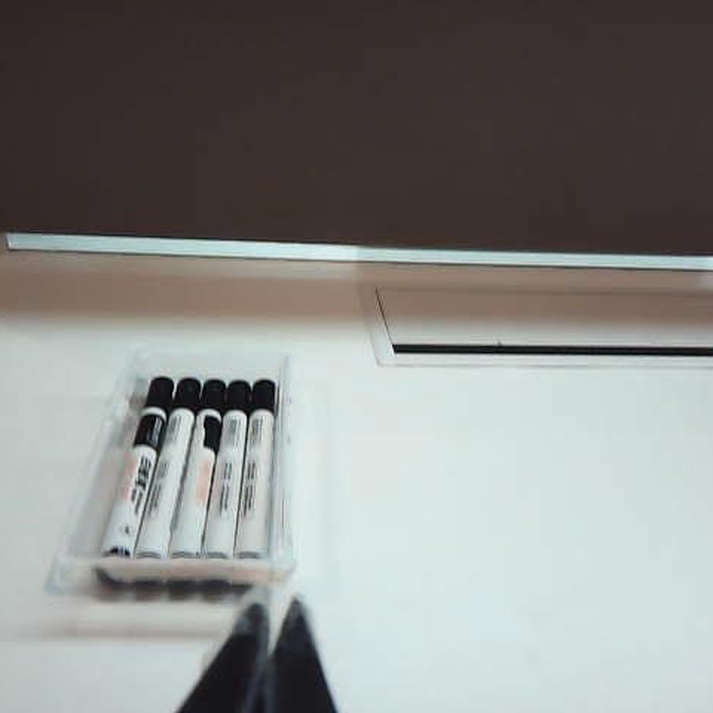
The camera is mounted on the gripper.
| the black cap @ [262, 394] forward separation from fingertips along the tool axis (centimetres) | 29.3 |
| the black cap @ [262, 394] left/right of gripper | left |
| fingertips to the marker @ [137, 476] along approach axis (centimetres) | 21.7 |
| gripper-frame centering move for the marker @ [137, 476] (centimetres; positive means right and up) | -10.0, -14.8 |
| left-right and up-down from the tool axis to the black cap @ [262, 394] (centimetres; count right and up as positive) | -4.2, -14.5 |
